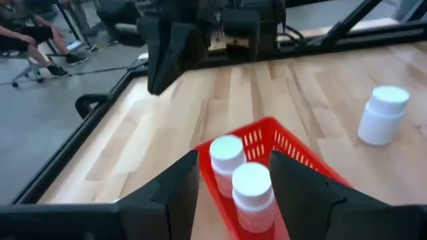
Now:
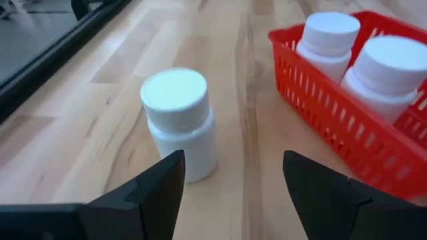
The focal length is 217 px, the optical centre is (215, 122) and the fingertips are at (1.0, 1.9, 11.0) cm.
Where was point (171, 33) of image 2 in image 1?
[147, 125]
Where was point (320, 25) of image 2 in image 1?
[218, 151]
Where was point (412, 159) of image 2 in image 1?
out of view
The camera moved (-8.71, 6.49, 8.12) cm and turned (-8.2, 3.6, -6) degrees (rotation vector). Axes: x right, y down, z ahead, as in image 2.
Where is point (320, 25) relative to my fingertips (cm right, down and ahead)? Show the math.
In image 1: (218, 151)
Lens distortion: small
Without the rotation = (218, 151) rotated by (8.2, -3.6, 6) degrees = (203, 119)
Shift in x = 203 - 320 = -117 px
Pixels from centre = 203 - 215 = -12 px
Depth = (focal length * move right - pixels from centre * move ahead) / shift = (217 * (-8.71) - (-12) * 8.12) / (-117) = (-1890.07 - (-97.44)) / (-117) = -1792.63 / (-117) = 15.3 cm
Right of the camera = (x - centre x) * depth / focal length = (320 - 215) * 15.3 / 217 = 7.4 cm
Down from the camera = (y - centre y) * depth / focal length = (25 - 122) * 15.3 / 217 = -6.8 cm
From the fingertips = (right, down, depth) - fingertips = (7.4, -6.8, 15.3) - (1.0, 1.9, 11.0) = (6.4, -8.7, 4.3) cm
Would the fingertips close on that exact spot? no
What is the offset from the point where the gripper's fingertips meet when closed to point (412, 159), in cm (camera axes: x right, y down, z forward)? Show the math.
In image 1: out of view, so can't triangulate
Depth ~ 9.8 cm
Right of the camera = (x - centre x) * depth / focal length = (412 - 215) * 9.8 / 217 = 8.9 cm
Down from the camera = (y - centre y) * depth / focal length = (159 - 122) * 9.8 / 217 = 1.7 cm
From the fingertips = (right, down, depth) - fingertips = (8.9, 1.7, 9.8) - (1.0, 1.9, 11.0) = (7.9, -0.2, -1.2) cm
Would the fingertips close on that exact spot? no
